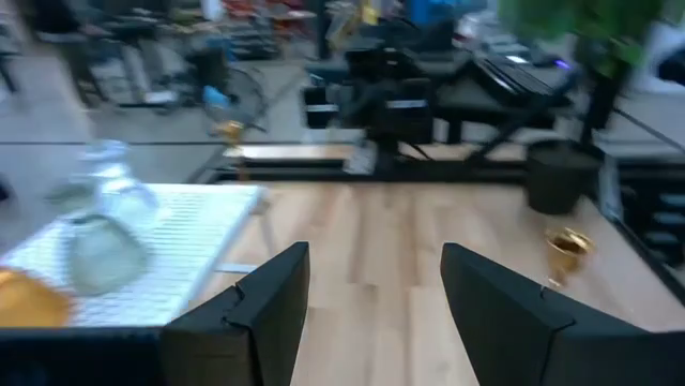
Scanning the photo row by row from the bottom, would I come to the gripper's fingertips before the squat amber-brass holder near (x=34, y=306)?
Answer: no
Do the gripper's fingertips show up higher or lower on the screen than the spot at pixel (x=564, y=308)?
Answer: higher
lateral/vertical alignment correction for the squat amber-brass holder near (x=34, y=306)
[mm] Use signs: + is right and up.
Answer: -253, -116
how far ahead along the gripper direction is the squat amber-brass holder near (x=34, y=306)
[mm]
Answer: 124
